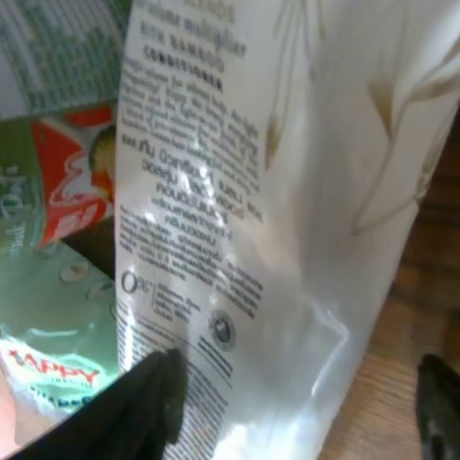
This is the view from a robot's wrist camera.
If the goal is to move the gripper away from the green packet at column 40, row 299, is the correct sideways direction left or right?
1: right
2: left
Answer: 1
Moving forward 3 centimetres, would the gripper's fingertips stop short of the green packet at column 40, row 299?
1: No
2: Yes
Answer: 2
